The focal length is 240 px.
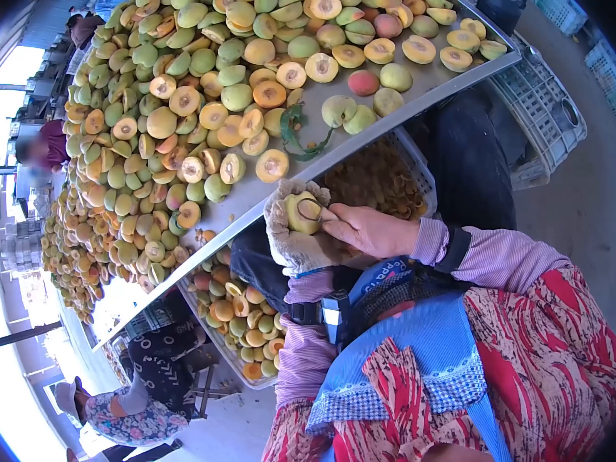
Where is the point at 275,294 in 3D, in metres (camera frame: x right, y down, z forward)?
(-0.055, 0.108, 0.390)

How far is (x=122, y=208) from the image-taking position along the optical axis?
1.534 ft

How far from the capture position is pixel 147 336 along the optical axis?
0.69m

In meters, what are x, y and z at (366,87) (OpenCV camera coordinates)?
(0.107, -0.261, 0.363)

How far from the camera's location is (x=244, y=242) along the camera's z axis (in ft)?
1.38

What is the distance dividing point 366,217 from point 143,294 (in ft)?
2.22

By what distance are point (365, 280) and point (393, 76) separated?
353 mm

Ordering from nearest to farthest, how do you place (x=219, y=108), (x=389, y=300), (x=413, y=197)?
(x=389, y=300), (x=219, y=108), (x=413, y=197)

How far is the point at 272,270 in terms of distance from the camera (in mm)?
393

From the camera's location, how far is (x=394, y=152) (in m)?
0.60

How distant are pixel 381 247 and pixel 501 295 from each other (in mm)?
158

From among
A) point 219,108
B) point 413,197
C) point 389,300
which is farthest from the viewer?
point 413,197

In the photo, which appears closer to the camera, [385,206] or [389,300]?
[389,300]

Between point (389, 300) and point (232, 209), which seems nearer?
point (389, 300)

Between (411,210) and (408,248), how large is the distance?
39.7 cm

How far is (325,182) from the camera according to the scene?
0.67 meters

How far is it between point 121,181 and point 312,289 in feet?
1.72

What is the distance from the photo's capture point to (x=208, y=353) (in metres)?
1.04

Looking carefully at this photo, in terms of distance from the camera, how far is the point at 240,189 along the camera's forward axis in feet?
1.53

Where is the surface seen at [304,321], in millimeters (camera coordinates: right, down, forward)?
(-4, 120, 299)

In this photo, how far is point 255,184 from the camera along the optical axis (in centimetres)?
45.4

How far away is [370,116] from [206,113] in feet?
1.03
